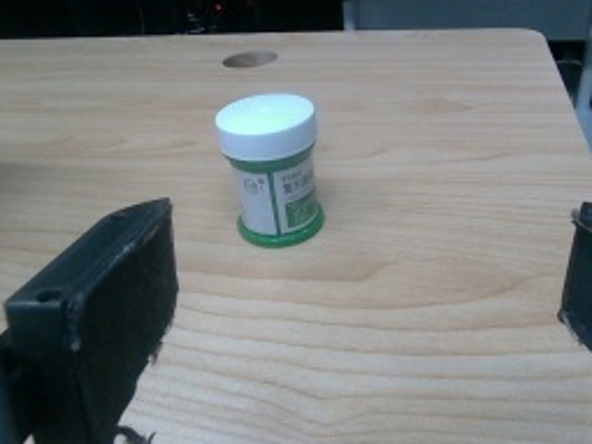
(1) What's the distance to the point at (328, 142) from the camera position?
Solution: About 29.5 centimetres
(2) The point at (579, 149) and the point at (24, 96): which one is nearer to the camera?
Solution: The point at (579, 149)
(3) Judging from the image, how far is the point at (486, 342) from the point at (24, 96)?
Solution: About 41.2 centimetres
